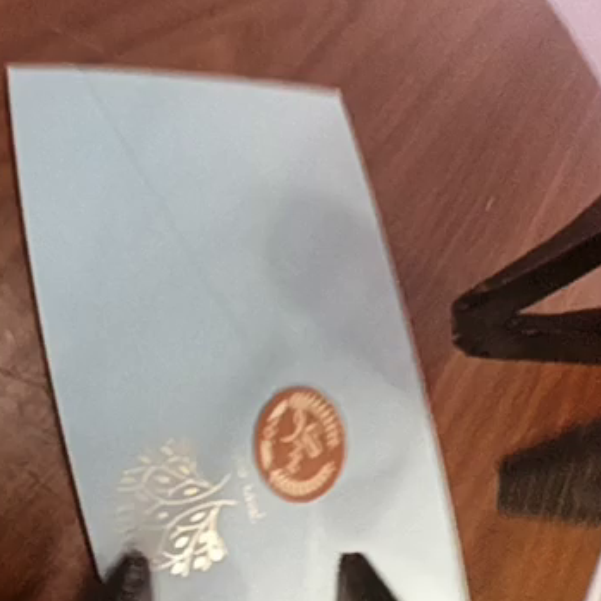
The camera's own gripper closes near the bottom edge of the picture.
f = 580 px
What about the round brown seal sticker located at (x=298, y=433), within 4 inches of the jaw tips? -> yes
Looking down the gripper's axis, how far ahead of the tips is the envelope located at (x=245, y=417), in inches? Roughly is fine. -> 2 inches
